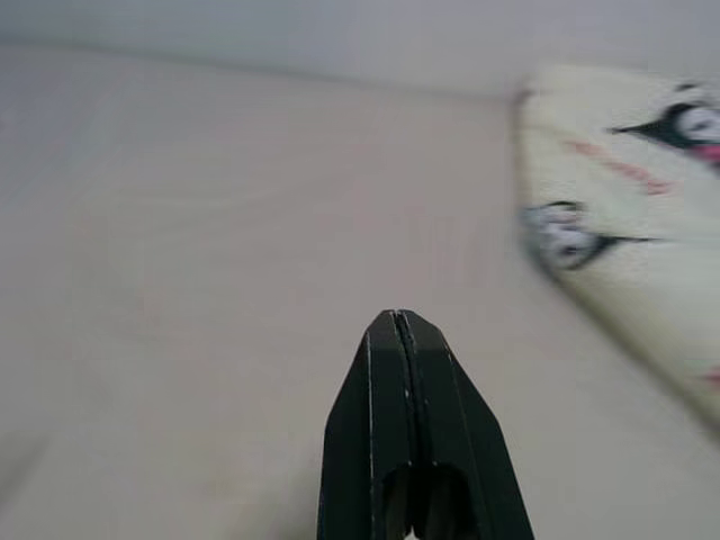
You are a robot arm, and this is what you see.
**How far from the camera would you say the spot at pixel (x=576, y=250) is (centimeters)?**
48.6 centimeters from the camera.

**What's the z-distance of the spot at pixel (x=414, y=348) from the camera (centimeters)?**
Maybe 8.5 centimeters.

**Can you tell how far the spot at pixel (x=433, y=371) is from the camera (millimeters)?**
It's about 80 millimeters away.

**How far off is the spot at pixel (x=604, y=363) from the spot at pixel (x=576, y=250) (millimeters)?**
About 120 millimeters.

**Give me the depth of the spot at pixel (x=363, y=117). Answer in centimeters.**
About 80.4 centimeters from the camera.

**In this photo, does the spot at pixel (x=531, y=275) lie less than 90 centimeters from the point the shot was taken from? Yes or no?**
yes

